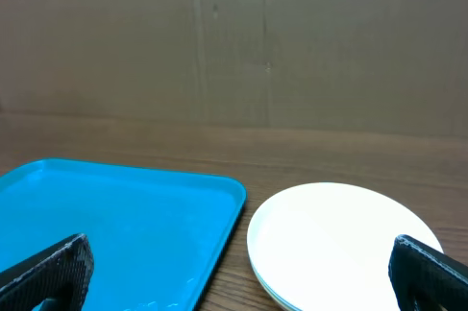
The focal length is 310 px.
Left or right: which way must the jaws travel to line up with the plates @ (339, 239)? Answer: Right
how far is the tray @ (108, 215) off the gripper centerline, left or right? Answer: 17.9 centimetres left
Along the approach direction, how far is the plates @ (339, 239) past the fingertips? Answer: 19.0 centimetres
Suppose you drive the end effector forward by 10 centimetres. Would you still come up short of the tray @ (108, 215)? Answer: Yes
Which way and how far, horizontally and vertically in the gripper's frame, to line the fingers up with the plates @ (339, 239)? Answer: 10.8 centimetres right, 17.0 centimetres down
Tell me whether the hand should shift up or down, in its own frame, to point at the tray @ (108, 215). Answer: Down
